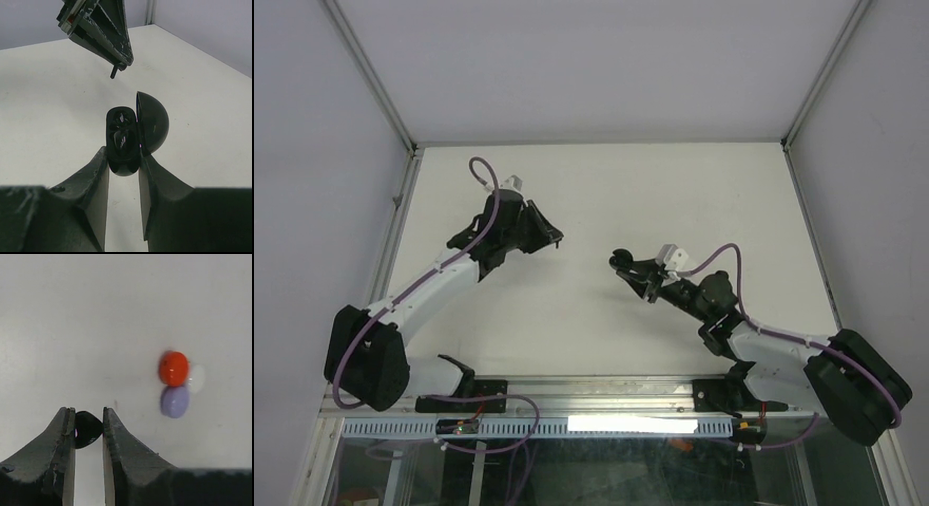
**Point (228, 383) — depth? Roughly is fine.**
roughly 58 centimetres

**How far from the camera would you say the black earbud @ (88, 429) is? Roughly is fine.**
roughly 14 centimetres

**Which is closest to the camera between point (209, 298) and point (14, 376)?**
point (14, 376)

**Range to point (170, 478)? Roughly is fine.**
roughly 3 centimetres

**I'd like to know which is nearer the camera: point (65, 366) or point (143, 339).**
point (65, 366)

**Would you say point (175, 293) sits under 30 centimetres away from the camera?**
no

